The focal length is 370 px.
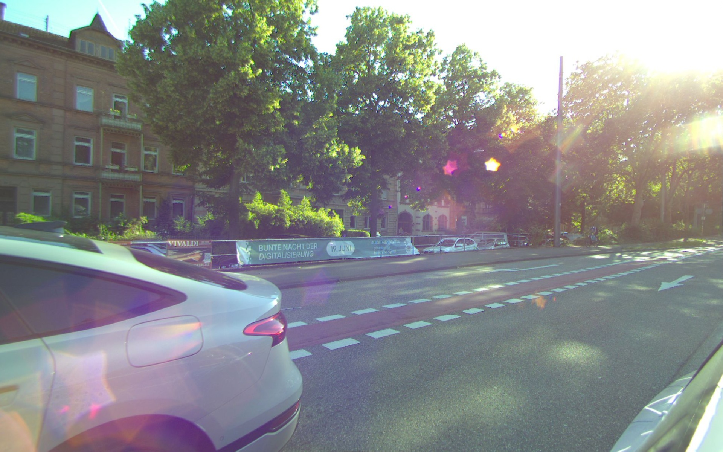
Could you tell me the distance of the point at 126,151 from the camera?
91.1 ft

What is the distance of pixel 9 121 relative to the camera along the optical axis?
23.4 meters

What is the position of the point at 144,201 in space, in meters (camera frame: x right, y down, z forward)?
(-16.64, -1.53, 29.23)

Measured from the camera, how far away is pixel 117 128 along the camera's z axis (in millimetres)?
26129

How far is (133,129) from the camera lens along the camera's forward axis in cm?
2677

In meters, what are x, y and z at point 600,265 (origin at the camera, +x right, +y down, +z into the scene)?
(9.16, 1.59, 14.04)

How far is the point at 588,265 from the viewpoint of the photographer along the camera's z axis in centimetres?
1419

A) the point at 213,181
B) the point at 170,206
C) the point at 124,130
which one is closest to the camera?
the point at 213,181

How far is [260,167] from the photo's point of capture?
14893 mm

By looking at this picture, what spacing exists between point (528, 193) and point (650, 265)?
26431 millimetres

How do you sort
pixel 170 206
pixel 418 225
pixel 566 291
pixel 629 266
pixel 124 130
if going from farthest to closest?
1. pixel 418 225
2. pixel 170 206
3. pixel 124 130
4. pixel 629 266
5. pixel 566 291

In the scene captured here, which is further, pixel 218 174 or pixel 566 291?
pixel 218 174

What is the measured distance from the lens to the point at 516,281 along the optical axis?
9953 millimetres

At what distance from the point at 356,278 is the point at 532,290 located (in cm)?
451

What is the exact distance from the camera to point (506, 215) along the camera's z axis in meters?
42.4

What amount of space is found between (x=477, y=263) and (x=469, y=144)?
18.4m

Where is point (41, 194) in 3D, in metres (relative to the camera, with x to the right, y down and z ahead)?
(-20.78, -1.74, 24.66)

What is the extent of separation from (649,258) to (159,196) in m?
31.4

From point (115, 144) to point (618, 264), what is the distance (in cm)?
3543

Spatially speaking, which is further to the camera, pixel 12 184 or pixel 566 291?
pixel 12 184

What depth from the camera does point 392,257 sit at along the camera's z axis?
15.0m

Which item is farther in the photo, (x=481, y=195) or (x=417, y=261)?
(x=481, y=195)

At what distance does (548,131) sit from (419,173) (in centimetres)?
1759
